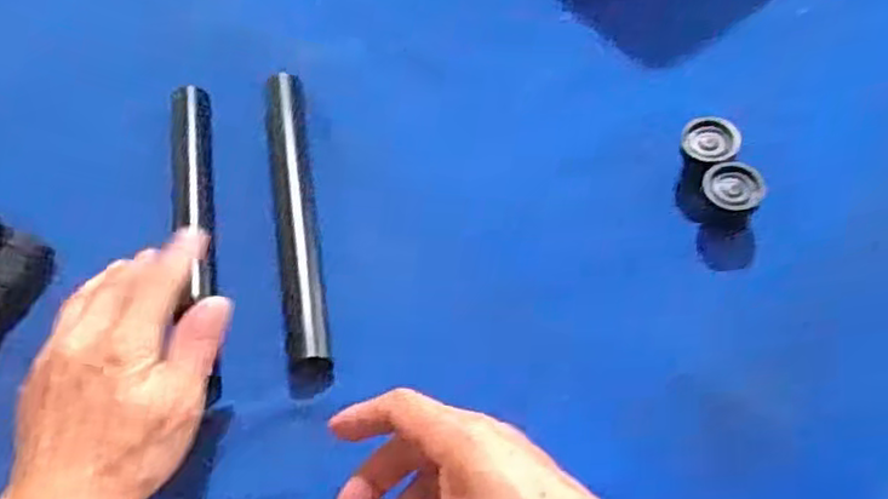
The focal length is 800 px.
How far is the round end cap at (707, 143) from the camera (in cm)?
50.3
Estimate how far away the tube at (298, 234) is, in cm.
51.4
